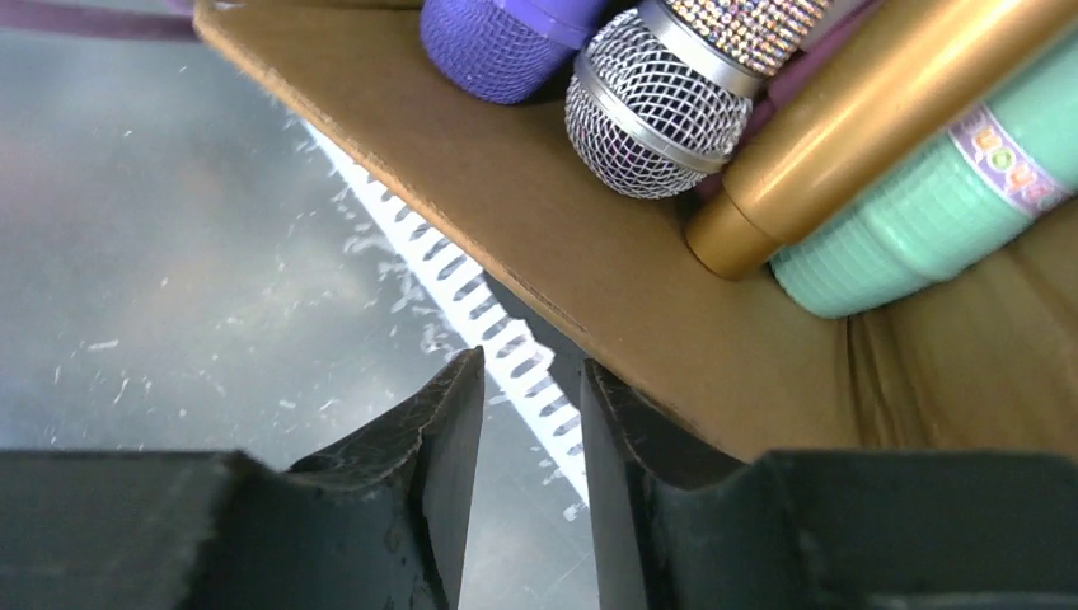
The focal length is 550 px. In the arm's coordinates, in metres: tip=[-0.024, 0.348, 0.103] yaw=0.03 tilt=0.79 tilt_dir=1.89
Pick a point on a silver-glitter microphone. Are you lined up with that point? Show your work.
Silver-glitter microphone: at (671, 69)
Spot straight below the gripper: (593, 318)
Offset right in the picture ~ 0.034 m
Offset up in the picture ~ 0.078 m
Picture right, in the arm's axes = (cos(yaw), sin(yaw)) = (cos(0.03), sin(0.03)) = (1.000, 0.030)
Picture up, in the arm's axes = (-sin(yaw), cos(yaw)) = (-0.030, 1.000)
Move = offset right * picture right + offset up * picture up = 0.034 * (1.000, 0.030) + 0.078 * (-0.030, 1.000) = (0.032, 0.079) m
Target = tip + move = (-0.024, 0.348) + (0.032, 0.079) = (0.008, 0.427) m
Length of the move = sqrt(0.032**2 + 0.079**2) = 0.085 m
Lined up (within 0.02 m)? 0.085 >= 0.02, so no
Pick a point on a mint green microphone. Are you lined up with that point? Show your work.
Mint green microphone: at (989, 174)
Spot straight below the gripper: (593, 318)
Offset right in the picture ~ 0.107 m
Offset up in the picture ~ 0.050 m
Picture right, in the arm's axes = (cos(yaw), sin(yaw)) = (cos(0.03), sin(0.03)) = (1.000, 0.030)
Picture up, in the arm's axes = (-sin(yaw), cos(yaw)) = (-0.030, 1.000)
Move = offset right * picture right + offset up * picture up = 0.107 * (1.000, 0.030) + 0.050 * (-0.030, 1.000) = (0.105, 0.053) m
Target = tip + move = (-0.024, 0.348) + (0.105, 0.053) = (0.081, 0.401) m
Length of the move = sqrt(0.105**2 + 0.053**2) = 0.118 m
Lined up (within 0.02 m)? 0.118 >= 0.02, so no
